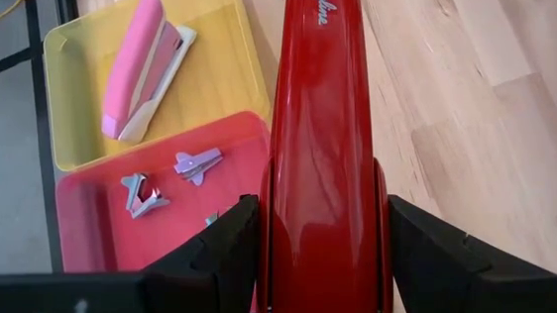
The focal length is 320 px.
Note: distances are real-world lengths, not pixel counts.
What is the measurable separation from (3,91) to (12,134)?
258mm

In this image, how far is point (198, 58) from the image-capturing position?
0.424 meters

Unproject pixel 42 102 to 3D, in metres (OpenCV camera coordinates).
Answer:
(-1.186, -0.271, 1.656)

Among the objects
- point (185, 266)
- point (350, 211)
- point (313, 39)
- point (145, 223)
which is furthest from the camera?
point (145, 223)

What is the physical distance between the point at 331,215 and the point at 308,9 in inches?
3.05

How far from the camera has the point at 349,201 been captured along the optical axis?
0.088m

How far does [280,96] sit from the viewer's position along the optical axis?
106 millimetres

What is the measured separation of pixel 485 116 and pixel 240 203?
0.319 m

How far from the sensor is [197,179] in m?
0.390

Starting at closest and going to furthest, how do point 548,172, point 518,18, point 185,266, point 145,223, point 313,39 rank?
1. point 185,266
2. point 313,39
3. point 548,172
4. point 518,18
5. point 145,223

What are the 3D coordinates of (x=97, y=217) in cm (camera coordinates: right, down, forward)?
(-22.4, 7.6, 40.7)

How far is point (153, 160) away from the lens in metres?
0.379

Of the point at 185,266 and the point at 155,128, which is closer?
the point at 185,266

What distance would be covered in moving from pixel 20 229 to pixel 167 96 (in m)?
1.611

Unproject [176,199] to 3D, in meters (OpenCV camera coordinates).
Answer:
(-0.124, 0.053, 0.399)

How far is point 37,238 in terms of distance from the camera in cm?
152.1

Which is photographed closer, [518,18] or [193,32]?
[518,18]

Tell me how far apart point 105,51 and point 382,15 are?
371 mm

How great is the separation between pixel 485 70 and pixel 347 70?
0.982ft

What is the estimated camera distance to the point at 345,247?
8.4 centimetres

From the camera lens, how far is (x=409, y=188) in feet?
1.077

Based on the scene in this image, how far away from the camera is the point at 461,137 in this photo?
322 millimetres

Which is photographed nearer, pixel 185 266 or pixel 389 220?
pixel 185 266
